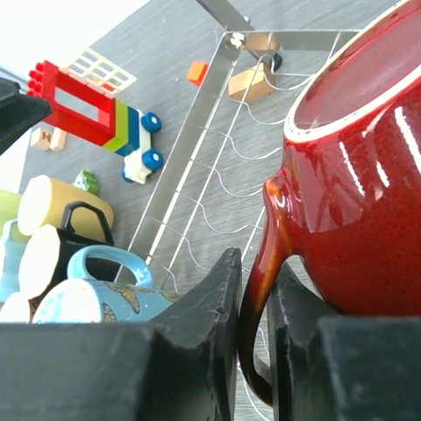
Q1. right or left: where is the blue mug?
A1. left

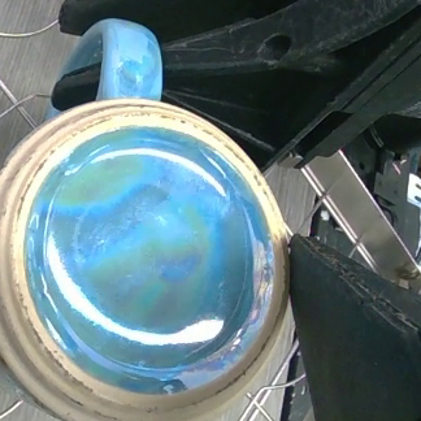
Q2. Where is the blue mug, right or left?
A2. left

